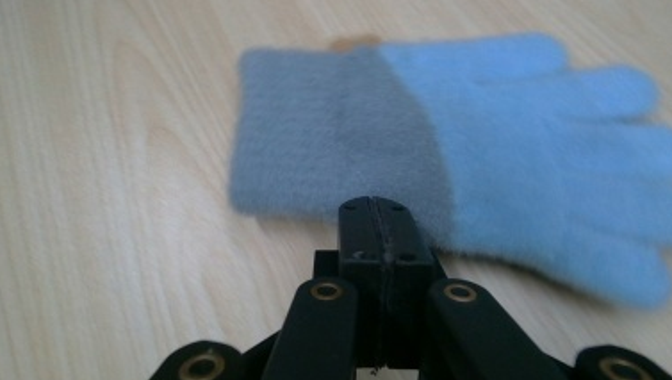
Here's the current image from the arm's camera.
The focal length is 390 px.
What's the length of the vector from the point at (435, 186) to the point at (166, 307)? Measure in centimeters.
8.5
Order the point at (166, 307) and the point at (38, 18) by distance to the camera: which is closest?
point at (166, 307)
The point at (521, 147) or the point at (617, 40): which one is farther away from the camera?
point at (617, 40)
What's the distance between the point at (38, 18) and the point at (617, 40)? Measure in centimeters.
22.1
